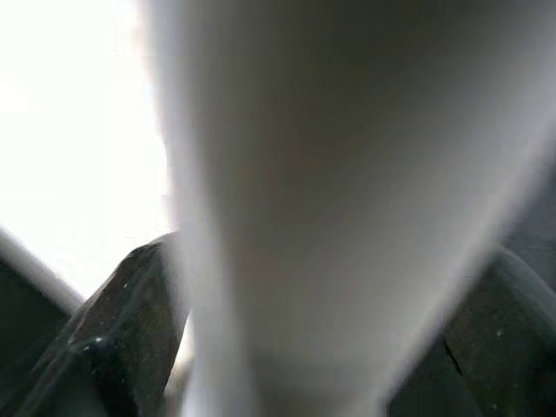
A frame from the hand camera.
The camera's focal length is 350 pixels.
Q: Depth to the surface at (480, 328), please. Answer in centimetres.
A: 7.2 cm
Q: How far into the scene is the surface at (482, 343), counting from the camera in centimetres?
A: 7.1 cm
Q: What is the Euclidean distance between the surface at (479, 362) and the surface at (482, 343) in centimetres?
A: 0.4 cm
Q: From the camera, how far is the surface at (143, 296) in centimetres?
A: 6.6 cm
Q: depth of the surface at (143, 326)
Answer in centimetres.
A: 6.7 cm
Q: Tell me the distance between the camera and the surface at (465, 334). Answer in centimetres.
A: 7.4 cm
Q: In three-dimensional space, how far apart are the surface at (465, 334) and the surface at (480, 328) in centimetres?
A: 0.3 cm
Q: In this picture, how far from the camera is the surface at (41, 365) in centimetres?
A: 5.3 cm
